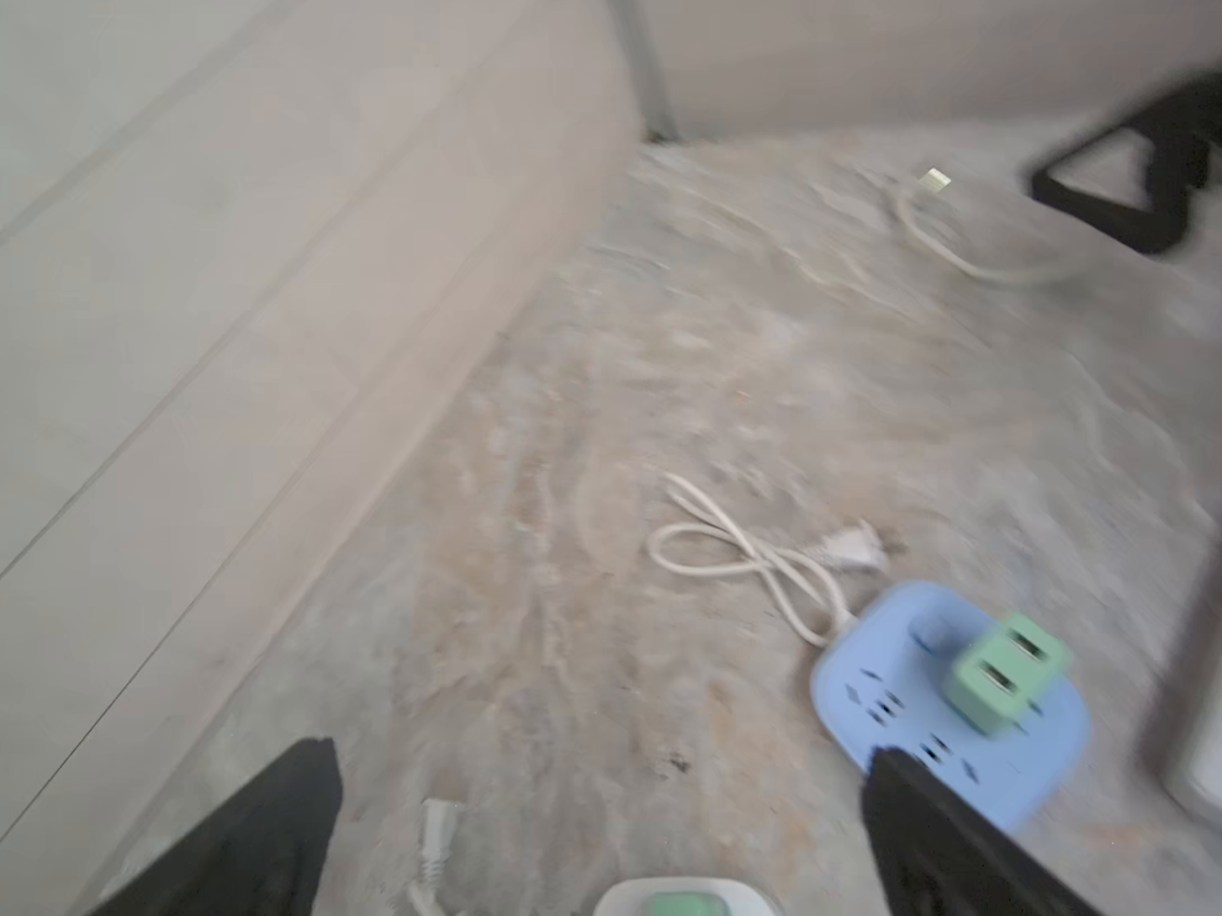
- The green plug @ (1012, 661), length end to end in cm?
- 5.7 centimeters
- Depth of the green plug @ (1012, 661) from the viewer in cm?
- 27.0 centimeters
